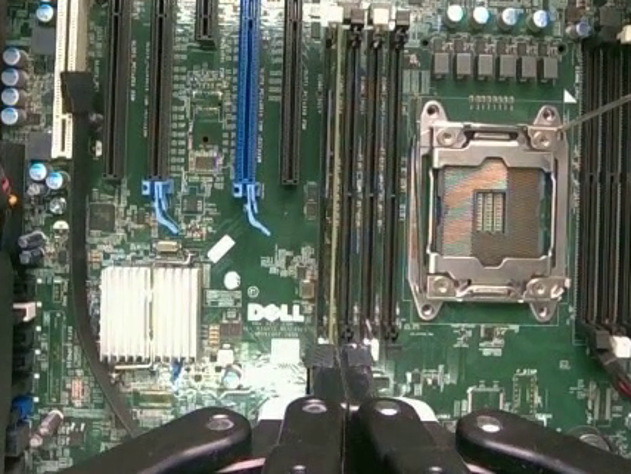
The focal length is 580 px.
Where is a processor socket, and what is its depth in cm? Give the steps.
Pixel: (487, 189)
Edge pixels: (488, 124), (488, 301)
Apparent span = 301 - 124 = 177 px
Physical span: about 8.3 cm
Depth = focal length * physical span / apparent span = 580 * 8.3 / 177 = 27.2 cm
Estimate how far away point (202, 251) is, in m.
0.272
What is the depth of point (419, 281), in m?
0.273
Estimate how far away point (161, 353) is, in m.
0.262
